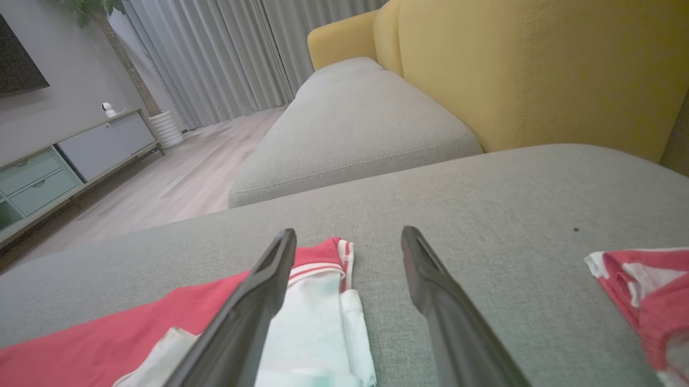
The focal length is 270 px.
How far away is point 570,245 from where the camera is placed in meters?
0.194

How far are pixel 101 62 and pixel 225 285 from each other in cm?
349.8

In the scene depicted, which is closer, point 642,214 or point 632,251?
point 632,251

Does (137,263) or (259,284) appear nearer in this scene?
(259,284)

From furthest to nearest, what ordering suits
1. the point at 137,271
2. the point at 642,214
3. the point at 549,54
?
the point at 549,54 → the point at 137,271 → the point at 642,214

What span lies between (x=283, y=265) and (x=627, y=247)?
0.791 feet

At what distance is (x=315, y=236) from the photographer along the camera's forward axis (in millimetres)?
272

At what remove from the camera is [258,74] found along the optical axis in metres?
3.174

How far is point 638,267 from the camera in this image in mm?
146

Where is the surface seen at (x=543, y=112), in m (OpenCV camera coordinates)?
(0.327, -0.171, 0.430)

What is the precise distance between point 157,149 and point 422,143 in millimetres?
3269

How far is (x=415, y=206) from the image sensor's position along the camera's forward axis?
0.914 ft

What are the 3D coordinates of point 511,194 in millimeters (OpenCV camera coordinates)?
(165, -21, 263)

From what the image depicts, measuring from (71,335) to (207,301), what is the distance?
14.0cm

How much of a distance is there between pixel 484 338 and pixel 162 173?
8.409 feet

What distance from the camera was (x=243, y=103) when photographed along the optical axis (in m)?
3.352

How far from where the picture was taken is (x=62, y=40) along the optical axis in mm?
2104

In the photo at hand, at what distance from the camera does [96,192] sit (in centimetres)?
220.7

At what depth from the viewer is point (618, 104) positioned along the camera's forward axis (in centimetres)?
41.2

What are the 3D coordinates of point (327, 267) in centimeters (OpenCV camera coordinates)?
(-1.4, 4.0, 20.3)

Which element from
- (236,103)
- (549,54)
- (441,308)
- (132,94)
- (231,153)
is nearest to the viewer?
(441,308)

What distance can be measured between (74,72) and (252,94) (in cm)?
166.1

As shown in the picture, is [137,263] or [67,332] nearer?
[67,332]
